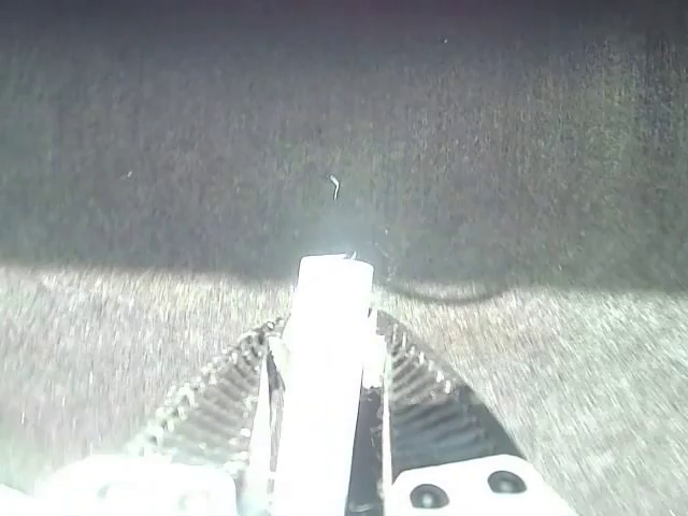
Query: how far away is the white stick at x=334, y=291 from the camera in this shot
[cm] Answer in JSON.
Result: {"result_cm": 12.6}
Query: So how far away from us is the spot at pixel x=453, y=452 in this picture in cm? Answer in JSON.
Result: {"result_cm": 8.8}
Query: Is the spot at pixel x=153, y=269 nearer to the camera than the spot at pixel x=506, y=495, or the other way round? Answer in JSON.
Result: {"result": "spot at pixel x=506, y=495"}
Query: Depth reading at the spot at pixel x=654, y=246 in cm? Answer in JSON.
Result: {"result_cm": 19.6}
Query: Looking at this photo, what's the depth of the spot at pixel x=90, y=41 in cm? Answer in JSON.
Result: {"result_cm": 20.2}
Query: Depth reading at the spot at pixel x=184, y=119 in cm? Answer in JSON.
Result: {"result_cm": 20.0}
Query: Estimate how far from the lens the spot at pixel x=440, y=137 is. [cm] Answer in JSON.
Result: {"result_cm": 19.8}
